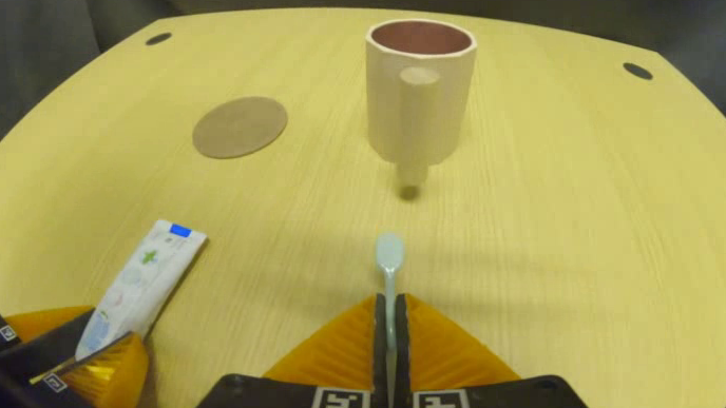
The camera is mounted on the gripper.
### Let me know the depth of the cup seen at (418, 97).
about 6.8 in

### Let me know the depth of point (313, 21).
about 18.4 in

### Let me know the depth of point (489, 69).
about 14.2 in

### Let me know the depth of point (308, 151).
about 10.8 in

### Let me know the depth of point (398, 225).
about 8.9 in

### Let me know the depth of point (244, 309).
about 7.5 in

